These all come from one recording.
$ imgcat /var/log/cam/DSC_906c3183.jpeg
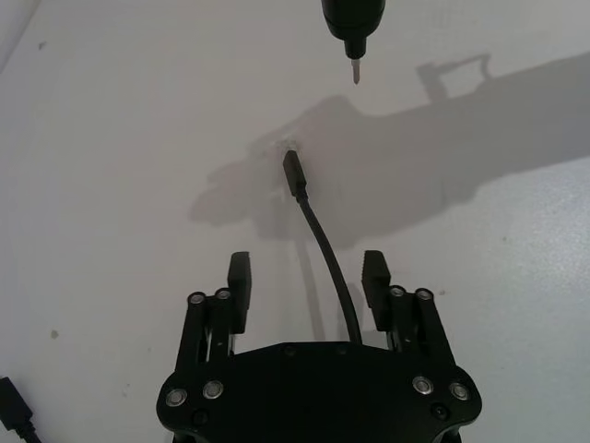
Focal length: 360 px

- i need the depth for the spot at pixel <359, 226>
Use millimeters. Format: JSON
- {"value_mm": 189}
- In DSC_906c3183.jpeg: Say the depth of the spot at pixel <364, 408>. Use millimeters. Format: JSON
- {"value_mm": 99}
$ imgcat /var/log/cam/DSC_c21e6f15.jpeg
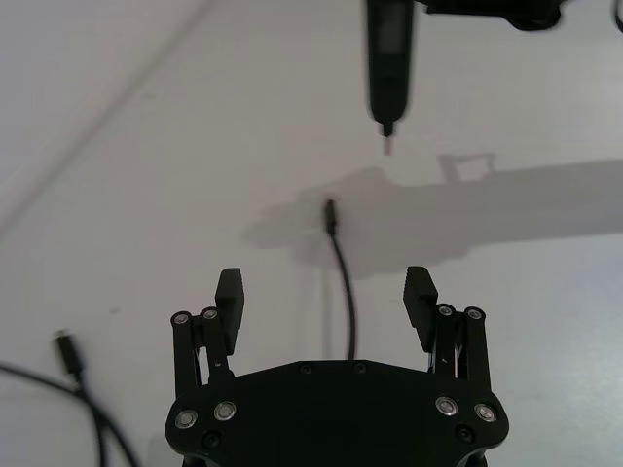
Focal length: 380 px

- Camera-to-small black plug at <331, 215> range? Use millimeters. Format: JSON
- {"value_mm": 308}
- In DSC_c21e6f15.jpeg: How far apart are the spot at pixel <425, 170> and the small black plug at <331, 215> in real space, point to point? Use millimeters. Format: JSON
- {"value_mm": 99}
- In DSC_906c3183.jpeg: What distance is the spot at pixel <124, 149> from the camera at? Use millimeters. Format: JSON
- {"value_mm": 235}
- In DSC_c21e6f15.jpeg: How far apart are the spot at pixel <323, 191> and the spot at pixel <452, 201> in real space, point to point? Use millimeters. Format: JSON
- {"value_mm": 106}
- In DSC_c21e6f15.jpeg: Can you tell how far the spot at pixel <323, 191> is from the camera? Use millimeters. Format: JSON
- {"value_mm": 329}
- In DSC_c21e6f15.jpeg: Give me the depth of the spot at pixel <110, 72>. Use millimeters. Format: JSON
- {"value_mm": 469}
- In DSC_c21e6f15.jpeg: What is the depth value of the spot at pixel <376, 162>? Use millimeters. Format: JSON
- {"value_mm": 349}
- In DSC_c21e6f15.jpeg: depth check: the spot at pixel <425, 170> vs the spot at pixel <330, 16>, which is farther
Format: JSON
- {"value": "spot at pixel <330, 16>"}
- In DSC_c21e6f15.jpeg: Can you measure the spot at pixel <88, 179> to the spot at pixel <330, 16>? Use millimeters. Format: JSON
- {"value_mm": 464}
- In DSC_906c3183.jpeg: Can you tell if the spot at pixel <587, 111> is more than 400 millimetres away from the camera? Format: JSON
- {"value": false}
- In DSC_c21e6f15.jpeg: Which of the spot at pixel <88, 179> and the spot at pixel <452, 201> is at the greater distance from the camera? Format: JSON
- {"value": "spot at pixel <88, 179>"}
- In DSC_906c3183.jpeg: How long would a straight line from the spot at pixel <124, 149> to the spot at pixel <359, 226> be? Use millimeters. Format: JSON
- {"value_mm": 159}
